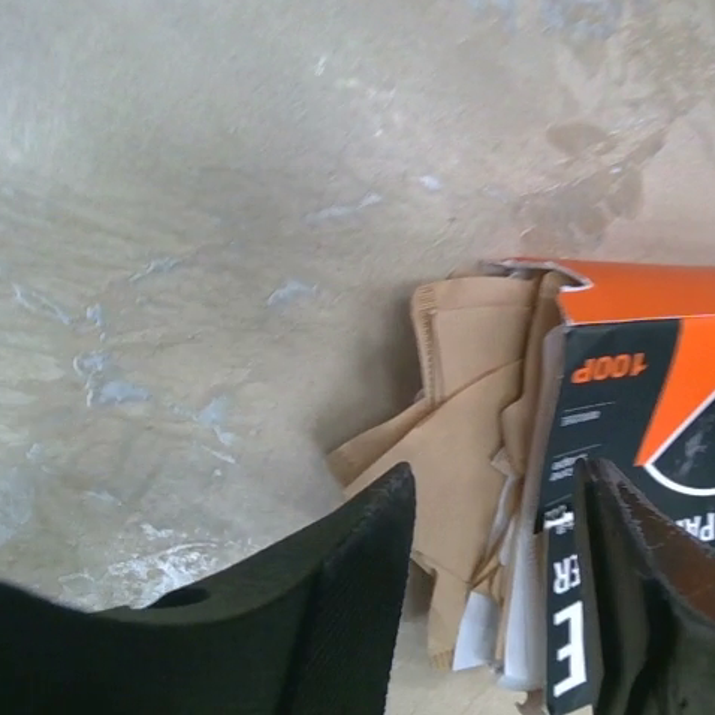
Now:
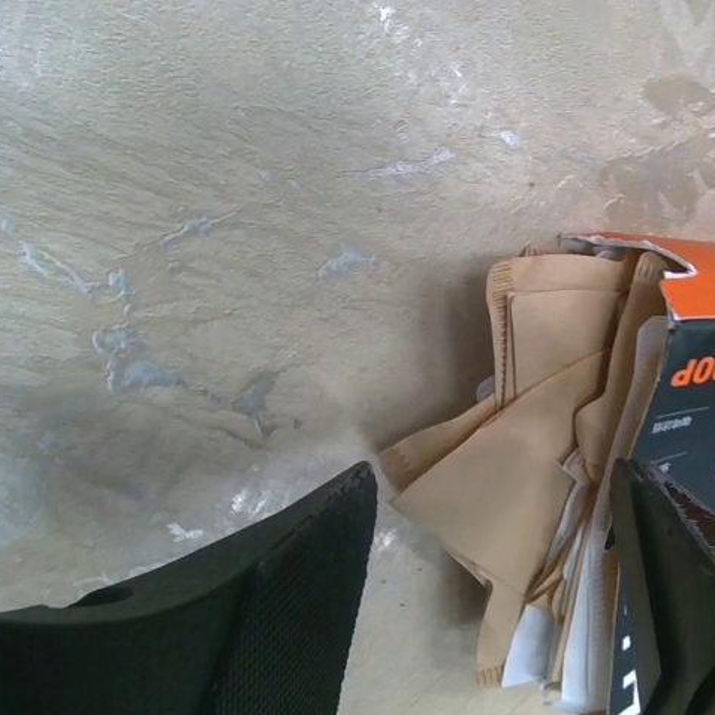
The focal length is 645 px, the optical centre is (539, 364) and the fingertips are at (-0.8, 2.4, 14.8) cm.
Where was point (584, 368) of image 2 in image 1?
[504, 375]
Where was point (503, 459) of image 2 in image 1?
[437, 457]
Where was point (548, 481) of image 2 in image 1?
[480, 476]
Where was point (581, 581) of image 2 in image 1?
[516, 566]
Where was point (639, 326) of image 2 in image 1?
[546, 335]
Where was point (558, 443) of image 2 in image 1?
[486, 441]
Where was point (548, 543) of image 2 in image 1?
[486, 534]
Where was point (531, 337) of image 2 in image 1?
[454, 348]
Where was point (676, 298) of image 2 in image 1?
[571, 307]
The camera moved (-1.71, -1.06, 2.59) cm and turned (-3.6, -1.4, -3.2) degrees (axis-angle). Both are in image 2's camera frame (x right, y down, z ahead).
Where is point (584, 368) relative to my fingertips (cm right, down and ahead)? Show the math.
Match in image 1: (504, 375)
Lens distortion: small
With the camera's turn undone = (504, 375) rotated by (3.6, 1.4, 3.2) degrees = (520, 333)
Disparity in x = 520 - 584 = -64 px
Pixels from centre = 520 - 539 = -19 px
Depth = (focal length * move right - pixels from centre * move ahead) / disparity = (645 * (-1.71) - (-19) * 2.59) / (-64) = (-1102.95 - (-49.21)) / (-64) = -1053.74 / (-64) = 16.5 cm
Right of the camera = (x - centre x) * depth / focal length = (584 - 539) * 16.5 / 645 = 1.2 cm
Down from the camera = (y - centre y) * depth / focal length = (368 - 364) * 16.5 / 645 = 0.1 cm
From the fingertips = (right, down, depth) - fingertips = (1.2, 0.1, 16.5) - (-0.8, 2.4, 14.8) = (2.0, -2.3, 1.7) cm
If I closed now, would that point be between the fingertips? no
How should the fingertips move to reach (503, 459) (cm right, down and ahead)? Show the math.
Match in image 1: (437, 457)
Lens distortion: small
With the camera's turn undone = (437, 457) rotated by (3.6, 1.4, 3.2) degrees = (450, 410)
Disparity in x = 450 - 503 = -53 px
Pixels from centre = 450 - 539 = -89 px
Depth = (focal length * move right - pixels from centre * move ahead) / disparity = (645 * (-1.71) - (-89) * 2.59) / (-53) = (-1102.95 - (-230.51)) / (-53) = -872.44 / (-53) = 16.5 cm
Right of the camera = (x - centre x) * depth / focal length = (503 - 539) * 16.5 / 645 = -0.9 cm
Down from the camera = (y - centre y) * depth / focal length = (459 - 364) * 16.5 / 645 = 2.4 cm
From the fingertips = (right, down, depth) - fingertips = (-0.9, 2.4, 16.5) - (-0.8, 2.4, 14.8) = (-0.1, 0.0, 1.7) cm
If I closed now, would that point be between the fingertips? maybe
